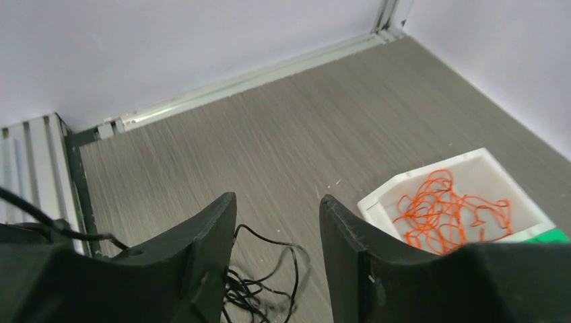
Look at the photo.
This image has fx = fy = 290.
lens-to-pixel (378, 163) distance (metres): 0.47
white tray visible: YES
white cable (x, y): not found
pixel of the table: (283, 134)
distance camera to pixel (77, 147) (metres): 0.48
